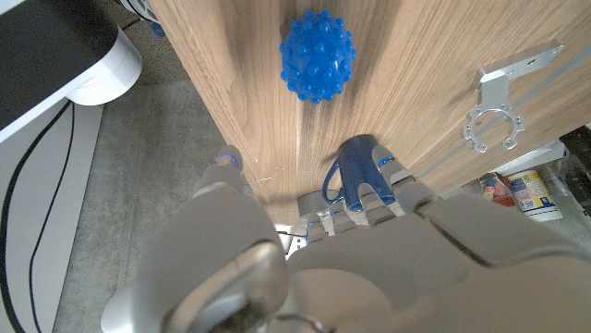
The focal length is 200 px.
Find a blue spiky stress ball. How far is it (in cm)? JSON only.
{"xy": [319, 55], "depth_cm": 14.7}
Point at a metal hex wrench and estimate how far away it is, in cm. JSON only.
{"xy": [499, 110], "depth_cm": 24.9}
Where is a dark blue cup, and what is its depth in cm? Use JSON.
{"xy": [353, 174], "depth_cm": 32.3}
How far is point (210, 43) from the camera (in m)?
0.18
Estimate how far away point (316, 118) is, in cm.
28.9
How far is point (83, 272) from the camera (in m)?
0.89
